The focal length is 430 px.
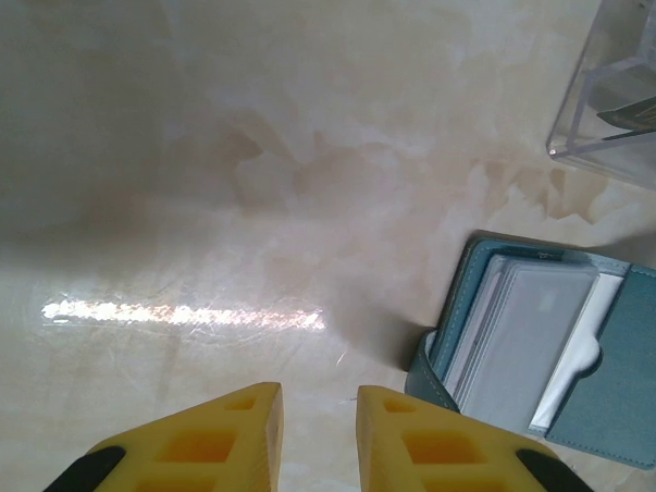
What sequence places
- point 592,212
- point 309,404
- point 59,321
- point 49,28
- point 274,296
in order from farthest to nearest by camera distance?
point 592,212
point 309,404
point 274,296
point 59,321
point 49,28

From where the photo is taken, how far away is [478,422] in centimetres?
7.4

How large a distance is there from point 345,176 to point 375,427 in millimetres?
81

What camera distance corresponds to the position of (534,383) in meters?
0.205

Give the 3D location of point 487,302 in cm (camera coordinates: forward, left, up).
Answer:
(17.2, -6.4, -2.2)

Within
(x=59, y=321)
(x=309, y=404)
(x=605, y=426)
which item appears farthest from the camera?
(x=605, y=426)

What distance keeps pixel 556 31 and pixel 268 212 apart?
119 millimetres

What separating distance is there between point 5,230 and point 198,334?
0.058m

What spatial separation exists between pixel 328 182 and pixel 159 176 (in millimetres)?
49

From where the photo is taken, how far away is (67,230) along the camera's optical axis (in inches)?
4.12

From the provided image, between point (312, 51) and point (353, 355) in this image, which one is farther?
point (353, 355)

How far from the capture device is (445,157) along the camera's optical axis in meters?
0.148

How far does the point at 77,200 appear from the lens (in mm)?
103

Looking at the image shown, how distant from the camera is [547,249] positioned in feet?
0.616

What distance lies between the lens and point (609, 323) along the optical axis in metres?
0.212

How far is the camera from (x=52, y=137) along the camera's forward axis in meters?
0.097

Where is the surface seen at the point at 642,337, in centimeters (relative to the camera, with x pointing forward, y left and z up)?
(21.2, -15.5, -4.5)

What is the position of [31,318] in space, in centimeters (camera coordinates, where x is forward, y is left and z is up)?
(10.8, 7.7, -1.9)

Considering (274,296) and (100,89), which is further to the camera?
(274,296)

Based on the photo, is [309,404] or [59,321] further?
[309,404]

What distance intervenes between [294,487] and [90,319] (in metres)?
0.113

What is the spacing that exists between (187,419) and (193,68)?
3.17 inches

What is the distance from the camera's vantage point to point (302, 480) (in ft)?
0.580
